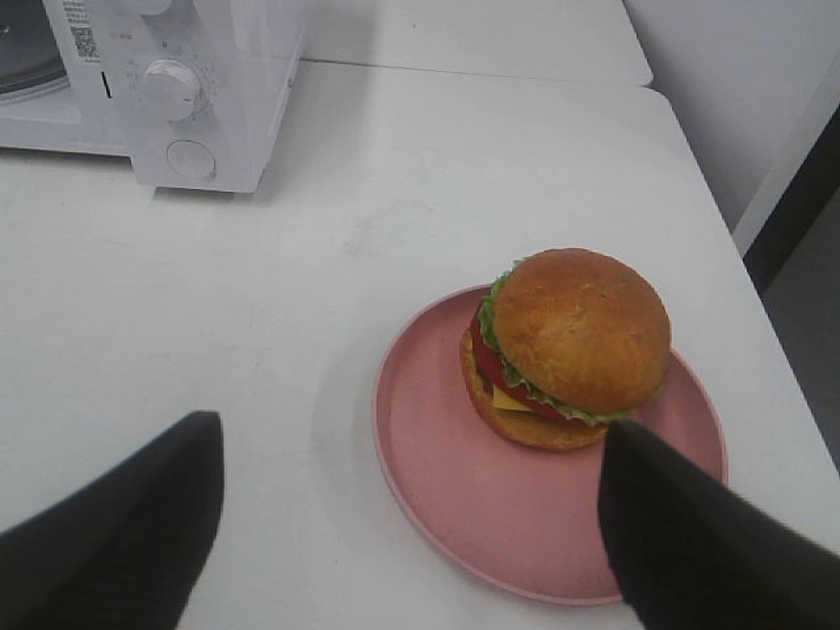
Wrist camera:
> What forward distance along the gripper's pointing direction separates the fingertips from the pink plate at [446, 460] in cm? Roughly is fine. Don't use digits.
twenty-one centimetres
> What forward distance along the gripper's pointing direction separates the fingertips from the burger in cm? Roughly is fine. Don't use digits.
nineteen centimetres
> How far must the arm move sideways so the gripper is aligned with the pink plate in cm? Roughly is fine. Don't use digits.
right: two centimetres
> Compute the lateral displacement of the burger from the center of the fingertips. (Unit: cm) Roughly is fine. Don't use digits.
right: eight centimetres
